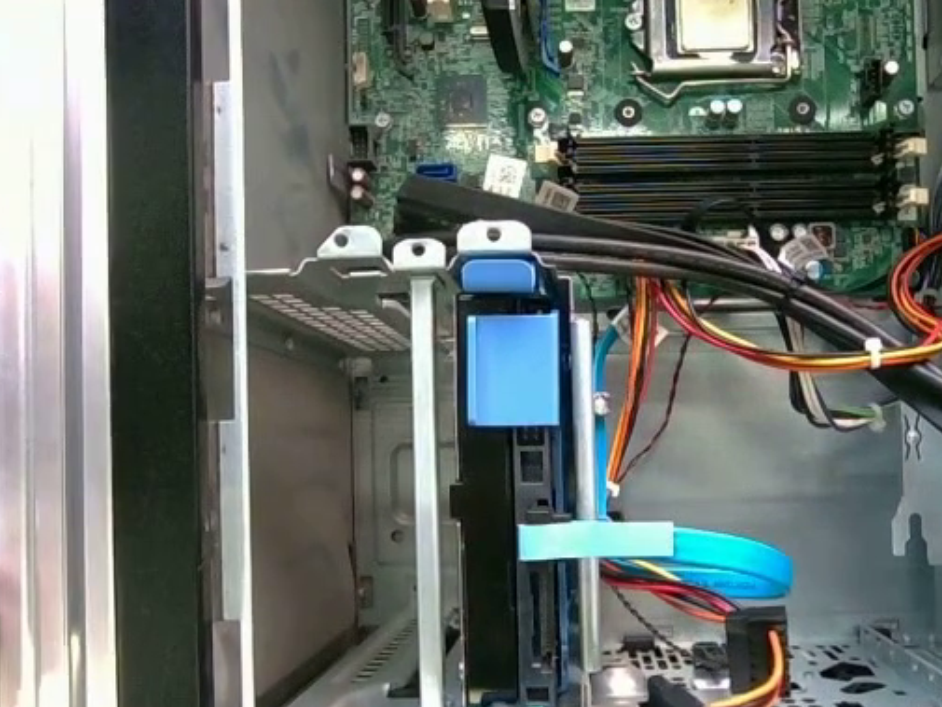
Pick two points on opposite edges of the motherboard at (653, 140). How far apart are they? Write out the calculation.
True size ≈ 23.0 cm
Endpoints: (351, 140), (901, 140)
Size in pixels = 901 − 351 = 550 px
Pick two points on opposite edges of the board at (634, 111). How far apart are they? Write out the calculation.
True size ≈ 24.5 cm
Endpoints: (349, 111), (918, 111)
Size in pixels = 918 − 349 = 569 px
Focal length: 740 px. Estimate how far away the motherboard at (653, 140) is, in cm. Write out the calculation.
Distance = focal length × true size / size in pixels = 740 × 23.0 / 550 = 30.9 cm
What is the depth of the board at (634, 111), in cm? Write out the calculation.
Distance = focal length × true size / size in pixels = 740 × 24.5 / 569 = 31.9 cm
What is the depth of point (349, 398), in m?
0.32
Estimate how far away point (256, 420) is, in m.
0.22
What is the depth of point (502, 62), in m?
0.29
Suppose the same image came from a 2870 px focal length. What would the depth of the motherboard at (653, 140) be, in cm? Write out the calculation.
Distance = focal length × true size / size in pixels = 2870 × 23.0 / 550 = 120.0 cm
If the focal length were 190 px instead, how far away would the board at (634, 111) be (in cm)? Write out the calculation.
Distance = focal length × true size / size in pixels = 190 × 24.5 / 569 = 8.2 cm
